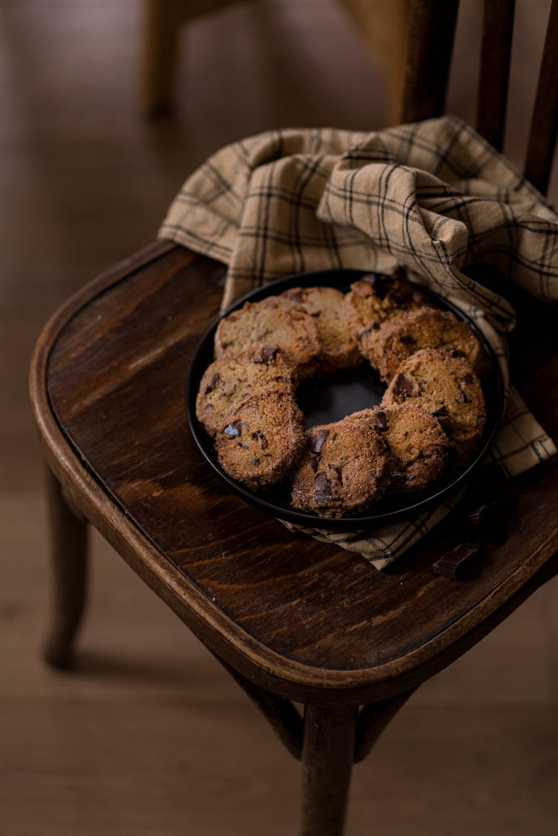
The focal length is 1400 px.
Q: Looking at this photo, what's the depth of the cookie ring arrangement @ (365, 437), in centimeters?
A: about 89.5 cm
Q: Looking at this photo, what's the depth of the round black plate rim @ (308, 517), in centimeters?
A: about 88.8 cm
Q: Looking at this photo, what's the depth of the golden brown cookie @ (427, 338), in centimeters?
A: about 95.6 cm
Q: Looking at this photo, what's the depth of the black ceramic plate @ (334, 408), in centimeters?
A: about 95.6 cm
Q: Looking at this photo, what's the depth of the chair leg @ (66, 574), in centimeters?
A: about 118.9 cm
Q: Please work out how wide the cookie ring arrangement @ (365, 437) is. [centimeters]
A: about 19.2 cm
